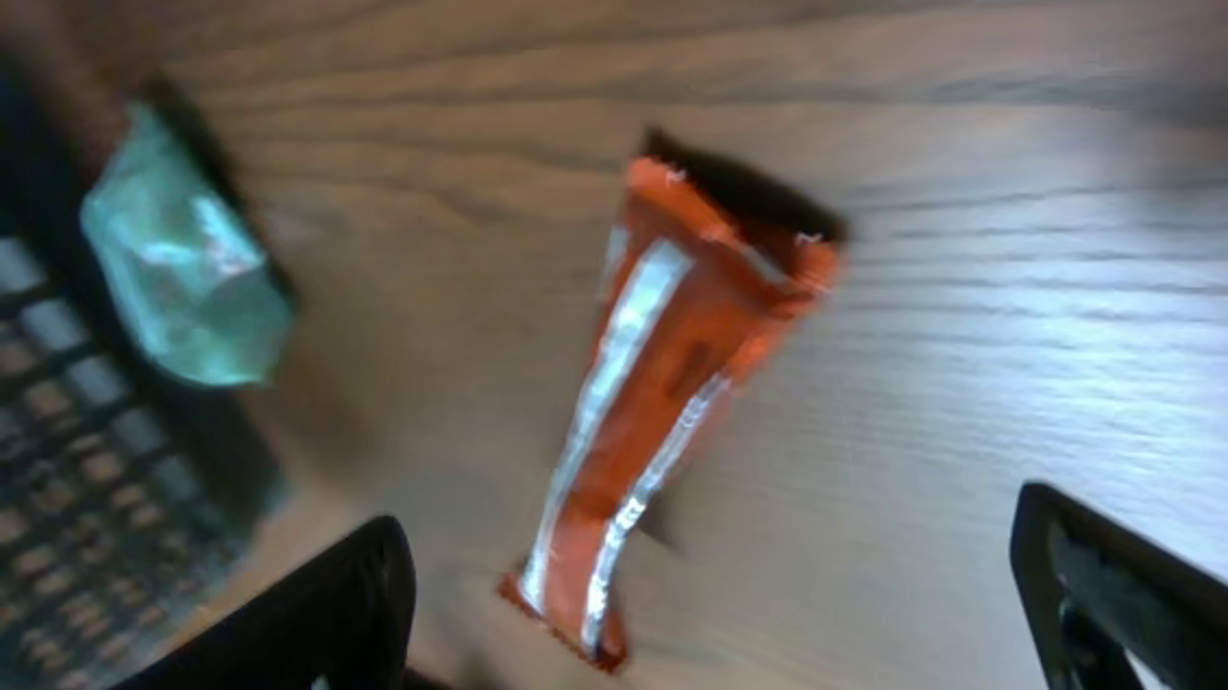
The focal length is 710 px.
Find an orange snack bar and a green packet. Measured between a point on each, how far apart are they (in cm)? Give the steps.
Orange snack bar: at (723, 244), depth ≈ 14.6 cm
Green packet: at (186, 266), depth ≈ 28.4 cm
Difference across the image ≈ 21.1 cm
Depth difference = 28.4 − 14.6 = 13.8 cm
Total distance = √(difference across the image² + depth difference²) = √(21.1² + 13.8²) = 25.2 cm
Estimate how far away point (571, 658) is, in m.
0.350
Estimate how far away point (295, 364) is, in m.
0.355
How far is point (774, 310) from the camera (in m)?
0.141
